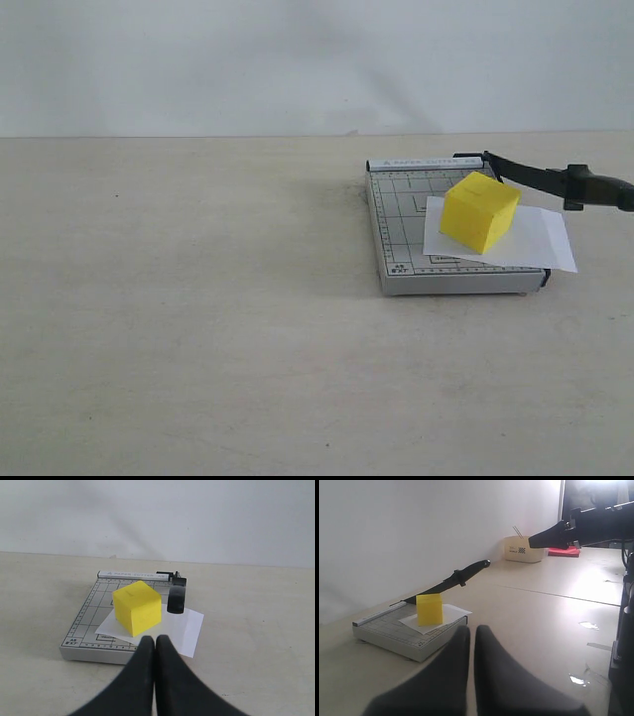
Operator: Compared with the cube at 137,607, is point 254,580 closer to the camera?
Robot: No
Operator: Which is the closer of the two, point 220,681 or point 109,572?
Robot: Point 220,681
Operator: distance camera point 233,691
Robot: About 37 cm
Operator: Depth reading at point 254,499?
Robot: About 57 cm
Operator: how far apart point 233,691 and the cube at 137,607
Robot: About 19 cm
Operator: distance camera point 119,671
Robot: About 40 cm
Operator: Can you tell if point 168,524 is more than 31 cm away from the camera?
Robot: Yes
